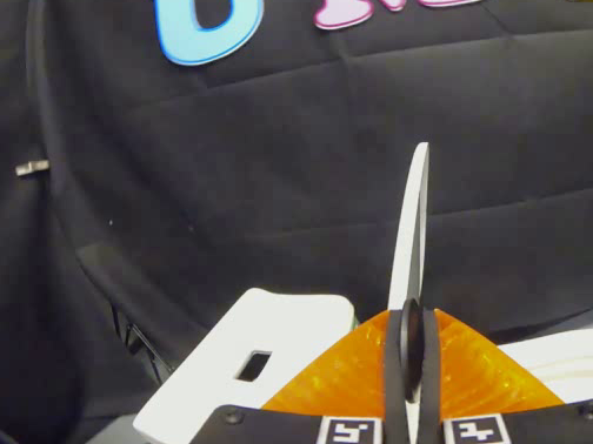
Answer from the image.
Question: I'm wondering how far point 502,234 is from point 230,221. Measure in mm.
Answer: 608 millimetres

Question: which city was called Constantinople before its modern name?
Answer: Istanbul was formerly called Constantinople.

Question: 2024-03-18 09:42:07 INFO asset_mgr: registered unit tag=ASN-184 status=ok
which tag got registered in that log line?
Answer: The registered tag is ASN-184.

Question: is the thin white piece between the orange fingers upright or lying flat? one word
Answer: Upright

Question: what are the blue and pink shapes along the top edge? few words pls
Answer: Colourful letters

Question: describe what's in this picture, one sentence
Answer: A gripper with orange fingers and black-and-white markers is in front of black fabric, with a thin white piece standing between the fingers, a white panel with a dark slot to the left and colourful letters at the top.

Question: Distance of point 284,296 relative to the spot at pixel 246,367, in mm?
Answer: 161 millimetres

